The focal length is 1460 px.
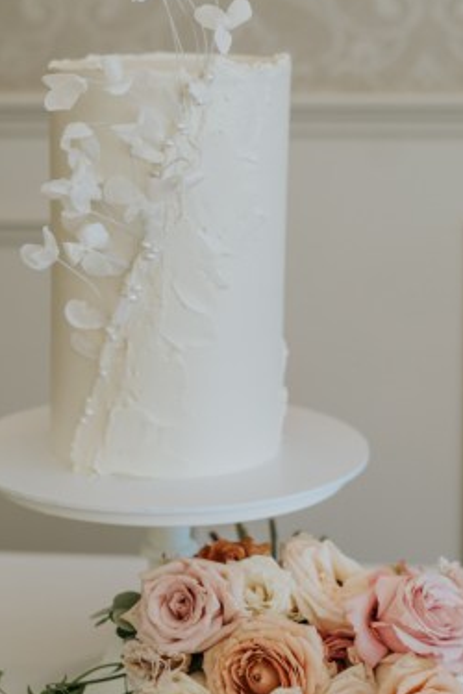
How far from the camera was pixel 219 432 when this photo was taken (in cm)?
115

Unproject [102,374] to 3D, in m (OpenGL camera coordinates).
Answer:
(-0.10, -0.02, -1.13)

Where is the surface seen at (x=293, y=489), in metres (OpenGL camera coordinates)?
(0.05, -0.11, -1.11)

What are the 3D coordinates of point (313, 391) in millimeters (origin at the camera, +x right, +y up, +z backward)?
(114, -61, -2025)

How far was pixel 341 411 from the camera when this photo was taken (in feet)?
6.63

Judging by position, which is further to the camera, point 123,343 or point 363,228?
point 363,228

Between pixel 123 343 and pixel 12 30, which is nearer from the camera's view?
pixel 123 343

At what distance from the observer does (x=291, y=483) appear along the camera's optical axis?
1.13 m

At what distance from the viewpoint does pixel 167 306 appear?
1.11m

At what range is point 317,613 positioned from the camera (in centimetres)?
104

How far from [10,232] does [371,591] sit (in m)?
1.12

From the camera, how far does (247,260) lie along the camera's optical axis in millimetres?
1133

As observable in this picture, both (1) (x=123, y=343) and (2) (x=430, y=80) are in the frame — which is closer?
(1) (x=123, y=343)

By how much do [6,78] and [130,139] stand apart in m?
0.97

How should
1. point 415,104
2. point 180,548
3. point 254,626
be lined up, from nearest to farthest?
point 254,626 < point 180,548 < point 415,104

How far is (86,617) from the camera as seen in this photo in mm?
1416

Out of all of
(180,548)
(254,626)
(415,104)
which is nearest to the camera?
(254,626)

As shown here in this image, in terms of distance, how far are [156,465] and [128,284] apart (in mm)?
148

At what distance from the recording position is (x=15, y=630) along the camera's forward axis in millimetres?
1385

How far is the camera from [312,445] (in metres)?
1.25

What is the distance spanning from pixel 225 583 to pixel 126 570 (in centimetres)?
52

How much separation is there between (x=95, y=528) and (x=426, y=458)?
1.58ft

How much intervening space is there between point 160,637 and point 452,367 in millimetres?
1059
